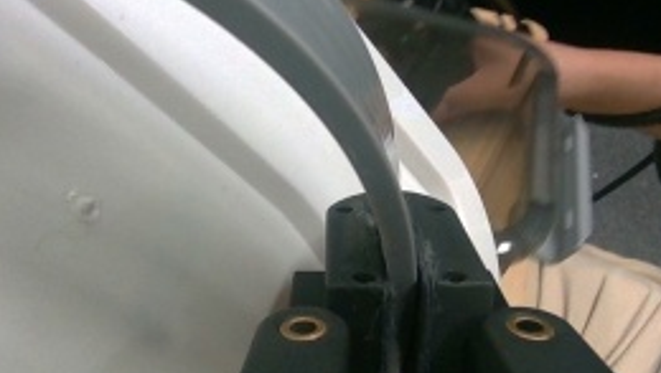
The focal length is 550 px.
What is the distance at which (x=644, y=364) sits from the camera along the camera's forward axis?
37.2cm

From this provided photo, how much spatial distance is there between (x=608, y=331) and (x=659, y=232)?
3.064 ft

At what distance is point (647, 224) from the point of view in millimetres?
1180

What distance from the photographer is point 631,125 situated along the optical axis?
0.44m

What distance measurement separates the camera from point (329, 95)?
0.230 feet

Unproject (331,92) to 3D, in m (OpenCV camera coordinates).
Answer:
(0.000, -0.012, 0.070)

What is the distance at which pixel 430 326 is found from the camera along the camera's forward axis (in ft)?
0.26

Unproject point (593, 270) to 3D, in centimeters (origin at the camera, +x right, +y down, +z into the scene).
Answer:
(20.3, 6.5, 42.1)

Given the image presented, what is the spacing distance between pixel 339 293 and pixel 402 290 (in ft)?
0.04

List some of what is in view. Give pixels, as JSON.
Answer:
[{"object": "grey handle", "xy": [303, 34]}, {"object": "white lid", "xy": [26, 173]}]

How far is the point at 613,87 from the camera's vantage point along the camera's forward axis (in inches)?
16.45

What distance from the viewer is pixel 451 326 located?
0.08 m

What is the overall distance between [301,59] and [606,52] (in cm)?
41.8

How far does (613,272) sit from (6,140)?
0.42 meters

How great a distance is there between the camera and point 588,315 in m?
0.40
